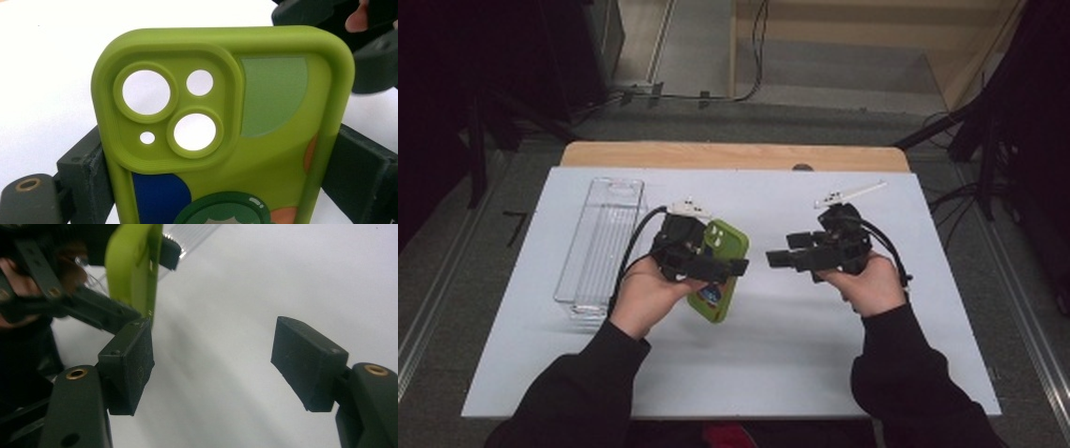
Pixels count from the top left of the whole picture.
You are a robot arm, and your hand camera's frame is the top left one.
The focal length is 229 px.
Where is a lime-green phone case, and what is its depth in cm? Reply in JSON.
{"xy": [223, 157], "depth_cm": 6.9}
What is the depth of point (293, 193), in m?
0.08
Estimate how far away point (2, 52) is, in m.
0.24
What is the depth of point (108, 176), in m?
0.07
